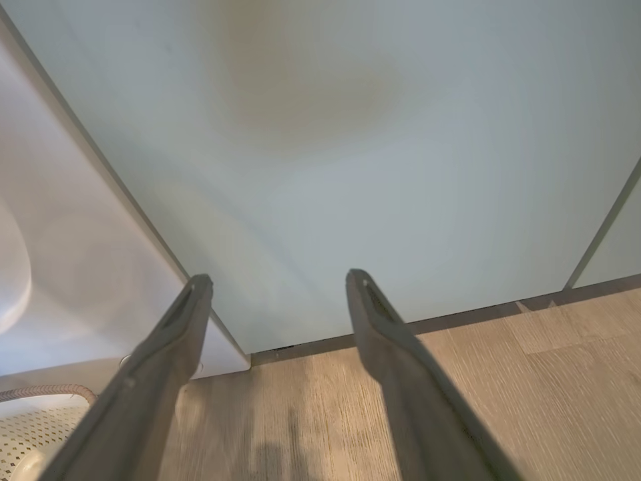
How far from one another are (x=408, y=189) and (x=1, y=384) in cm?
61.8

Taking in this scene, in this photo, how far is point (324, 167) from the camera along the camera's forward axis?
0.249 m

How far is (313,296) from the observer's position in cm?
36.9

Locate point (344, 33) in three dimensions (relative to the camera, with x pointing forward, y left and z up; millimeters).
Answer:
(187, -14, 118)

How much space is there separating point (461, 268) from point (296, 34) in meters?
0.297

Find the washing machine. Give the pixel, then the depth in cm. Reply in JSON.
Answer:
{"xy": [54, 267], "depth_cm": 27.1}

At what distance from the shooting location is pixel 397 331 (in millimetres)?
84

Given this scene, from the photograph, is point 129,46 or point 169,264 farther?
point 169,264

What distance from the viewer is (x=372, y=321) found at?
87mm

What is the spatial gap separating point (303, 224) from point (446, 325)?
1.091ft

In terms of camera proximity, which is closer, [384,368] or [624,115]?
[384,368]

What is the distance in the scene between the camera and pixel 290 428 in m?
0.456

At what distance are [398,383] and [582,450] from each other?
19.09 inches

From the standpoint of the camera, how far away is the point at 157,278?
0.307 meters

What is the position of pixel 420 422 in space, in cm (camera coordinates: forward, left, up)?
(6.7, -2.0, -3.7)

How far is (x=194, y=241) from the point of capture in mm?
280

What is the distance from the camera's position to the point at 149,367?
6.9 centimetres

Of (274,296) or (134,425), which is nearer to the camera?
(134,425)

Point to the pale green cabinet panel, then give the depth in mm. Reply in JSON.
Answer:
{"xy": [354, 133], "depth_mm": 235}
